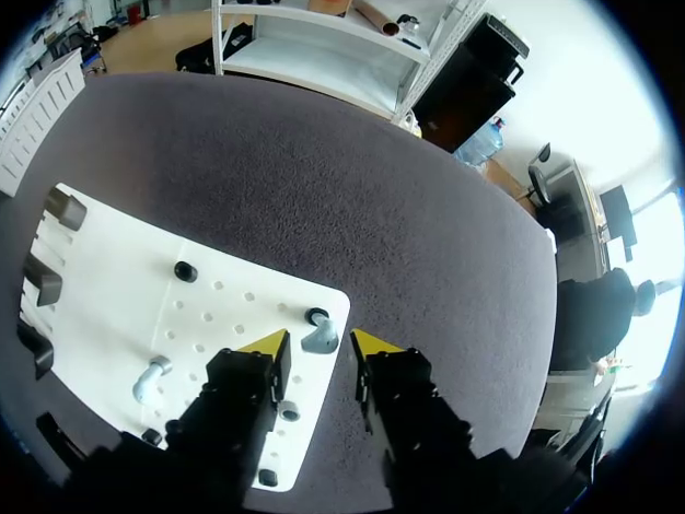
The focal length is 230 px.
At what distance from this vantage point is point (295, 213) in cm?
15.3

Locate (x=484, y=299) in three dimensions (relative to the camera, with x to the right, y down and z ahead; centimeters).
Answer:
(13.7, 4.1, 19.0)

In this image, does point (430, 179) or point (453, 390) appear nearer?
point (453, 390)

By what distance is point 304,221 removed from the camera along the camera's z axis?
154 millimetres

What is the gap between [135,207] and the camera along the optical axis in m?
0.115

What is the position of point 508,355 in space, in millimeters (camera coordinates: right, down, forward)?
(183, 109, 188)

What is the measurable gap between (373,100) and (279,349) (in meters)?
1.377

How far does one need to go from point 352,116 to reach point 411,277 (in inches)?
6.24

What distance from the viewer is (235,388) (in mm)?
62

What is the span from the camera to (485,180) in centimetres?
23.9

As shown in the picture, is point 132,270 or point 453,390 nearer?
point 132,270

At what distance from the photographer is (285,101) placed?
0.176 metres

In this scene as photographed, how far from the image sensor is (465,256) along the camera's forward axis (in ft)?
0.635

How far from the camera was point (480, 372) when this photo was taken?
6.75 inches

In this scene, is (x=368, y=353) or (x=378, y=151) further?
(x=378, y=151)

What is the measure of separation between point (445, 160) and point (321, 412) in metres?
0.260

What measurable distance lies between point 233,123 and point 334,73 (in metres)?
1.337

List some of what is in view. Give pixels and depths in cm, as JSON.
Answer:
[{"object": "small grey earbud", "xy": [314, 341], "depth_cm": 10.2}]
